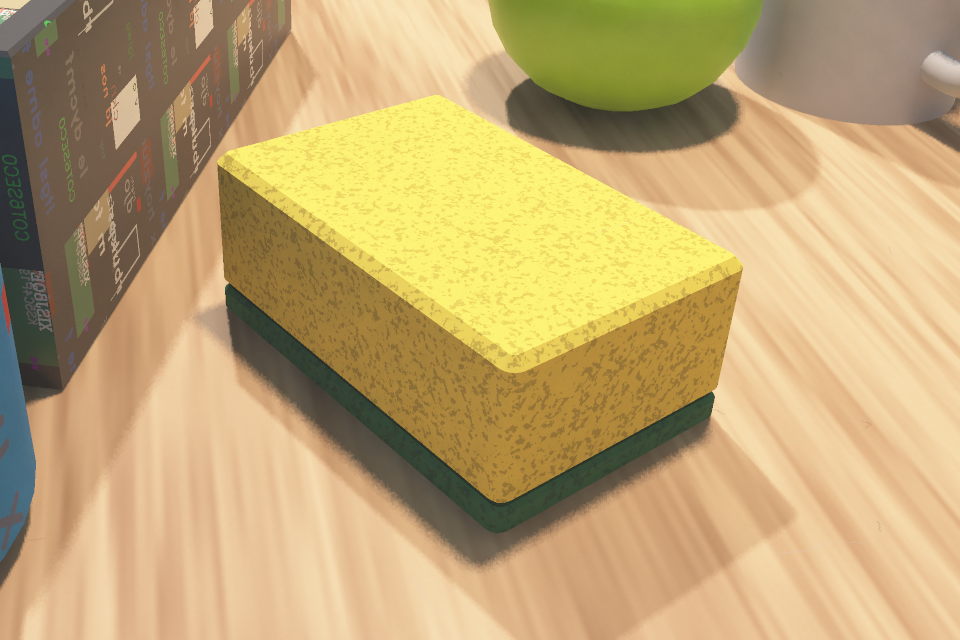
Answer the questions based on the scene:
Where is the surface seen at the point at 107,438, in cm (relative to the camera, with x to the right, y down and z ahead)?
(-6.9, 2.2, 22.3)

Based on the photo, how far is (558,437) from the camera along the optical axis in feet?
0.67

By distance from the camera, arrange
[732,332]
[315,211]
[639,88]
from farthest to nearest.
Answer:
[639,88] > [732,332] > [315,211]

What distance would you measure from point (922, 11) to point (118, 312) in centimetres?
24.3

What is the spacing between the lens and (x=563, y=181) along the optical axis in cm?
24.1

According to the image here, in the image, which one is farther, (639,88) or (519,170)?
(639,88)

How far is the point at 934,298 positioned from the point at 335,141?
14.6 cm

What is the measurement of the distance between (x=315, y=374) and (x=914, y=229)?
168 millimetres

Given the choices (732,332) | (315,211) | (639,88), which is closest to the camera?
(315,211)

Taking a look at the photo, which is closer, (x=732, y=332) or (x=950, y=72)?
(x=732, y=332)

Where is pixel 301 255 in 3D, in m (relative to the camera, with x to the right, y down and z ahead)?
(-0.034, -0.012, 0.227)

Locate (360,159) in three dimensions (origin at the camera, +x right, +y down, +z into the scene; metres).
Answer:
(-0.024, -0.032, 0.243)

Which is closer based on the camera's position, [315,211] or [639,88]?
[315,211]

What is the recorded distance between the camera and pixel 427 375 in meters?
0.21

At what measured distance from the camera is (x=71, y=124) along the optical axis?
0.22 m

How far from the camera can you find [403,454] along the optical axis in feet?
0.73

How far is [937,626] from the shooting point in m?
0.20

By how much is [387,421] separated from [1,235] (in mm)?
77

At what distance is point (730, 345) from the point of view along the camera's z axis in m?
0.26

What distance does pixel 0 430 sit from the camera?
0.598 ft

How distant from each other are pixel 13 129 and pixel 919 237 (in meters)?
0.22

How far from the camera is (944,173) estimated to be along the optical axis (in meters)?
0.34

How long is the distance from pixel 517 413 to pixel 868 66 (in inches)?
8.61
